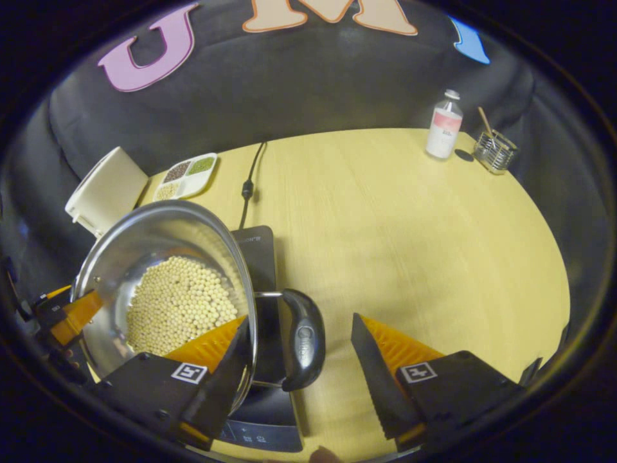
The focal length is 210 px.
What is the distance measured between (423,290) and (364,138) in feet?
1.193

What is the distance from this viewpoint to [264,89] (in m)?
0.343

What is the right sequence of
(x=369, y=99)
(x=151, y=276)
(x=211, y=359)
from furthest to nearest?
(x=369, y=99), (x=151, y=276), (x=211, y=359)

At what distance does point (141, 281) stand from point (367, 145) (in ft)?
1.555

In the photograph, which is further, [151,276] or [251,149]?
[251,149]

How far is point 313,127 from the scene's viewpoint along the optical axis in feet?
1.474

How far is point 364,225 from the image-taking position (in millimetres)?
258

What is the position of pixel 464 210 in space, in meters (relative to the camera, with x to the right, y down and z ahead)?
(0.244, -0.039, 0.254)

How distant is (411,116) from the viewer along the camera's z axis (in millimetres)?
421

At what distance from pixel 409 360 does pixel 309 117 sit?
1.708 ft

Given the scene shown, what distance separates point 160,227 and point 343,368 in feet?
0.843

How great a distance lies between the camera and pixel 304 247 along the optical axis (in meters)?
0.248

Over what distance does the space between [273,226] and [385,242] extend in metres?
0.148

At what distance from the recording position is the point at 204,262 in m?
0.205

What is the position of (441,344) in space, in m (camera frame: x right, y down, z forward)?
(0.142, 0.135, 0.153)

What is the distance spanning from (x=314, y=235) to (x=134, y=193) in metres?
0.438

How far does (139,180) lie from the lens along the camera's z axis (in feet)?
1.202

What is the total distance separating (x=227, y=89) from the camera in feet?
1.064

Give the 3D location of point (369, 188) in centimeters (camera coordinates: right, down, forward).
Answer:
(9.2, -7.5, 29.8)

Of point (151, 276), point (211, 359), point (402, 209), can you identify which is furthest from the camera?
point (402, 209)

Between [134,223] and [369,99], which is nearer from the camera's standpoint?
[134,223]

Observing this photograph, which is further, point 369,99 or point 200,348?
point 369,99

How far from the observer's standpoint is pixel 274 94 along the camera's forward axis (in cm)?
36.1
